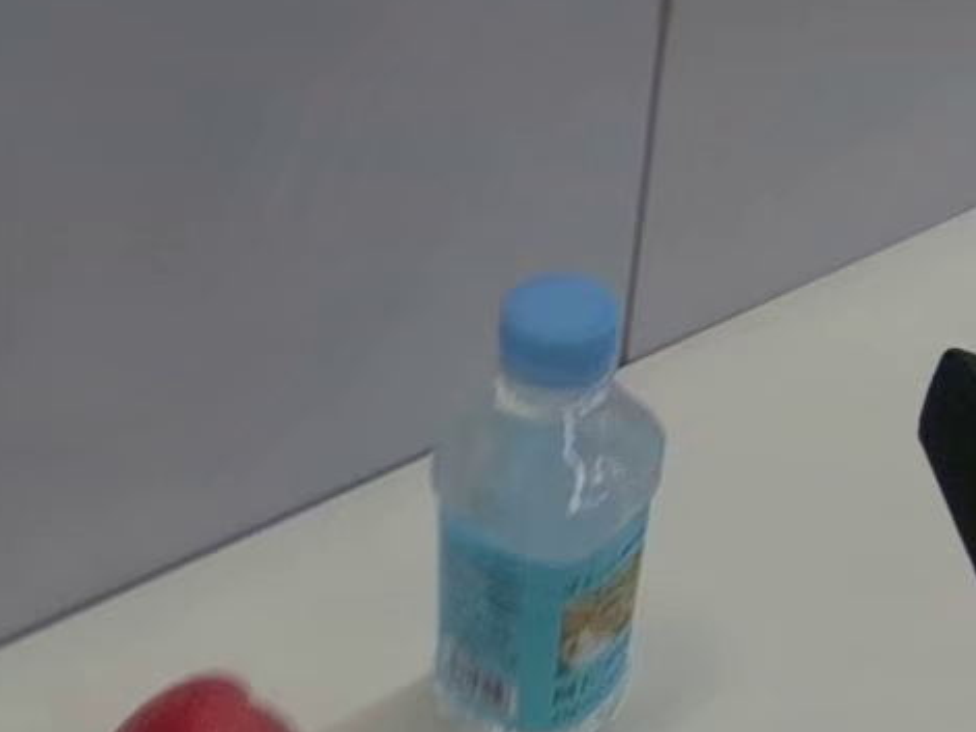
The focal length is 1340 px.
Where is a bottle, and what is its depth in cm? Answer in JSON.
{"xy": [541, 471], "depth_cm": 37.7}
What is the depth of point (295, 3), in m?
0.418
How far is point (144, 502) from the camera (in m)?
0.512
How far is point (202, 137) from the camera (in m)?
0.429
